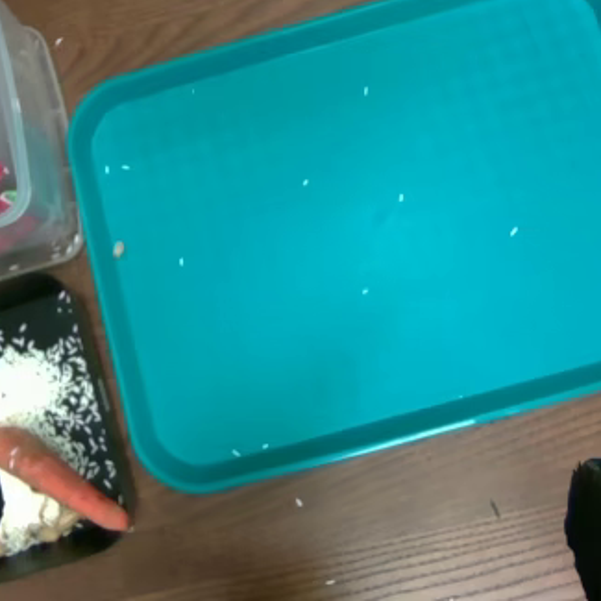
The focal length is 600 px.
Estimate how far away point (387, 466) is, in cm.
40.8
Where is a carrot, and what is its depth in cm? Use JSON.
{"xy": [26, 459], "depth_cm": 39.0}
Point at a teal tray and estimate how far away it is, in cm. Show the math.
Position in the image: (383, 183)
Edge pixels: (335, 16), (449, 428)
Size in the image = √((449 − 335)² + (428 − 16)²) = 427 px
Actual size ≈ 30.2 cm
Distance from the camera = focal length × actual size ÷ size in the image = 600 × 30.2 ÷ 427 = 42.4 cm
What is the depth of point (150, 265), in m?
0.435
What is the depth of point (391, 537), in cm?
40.2
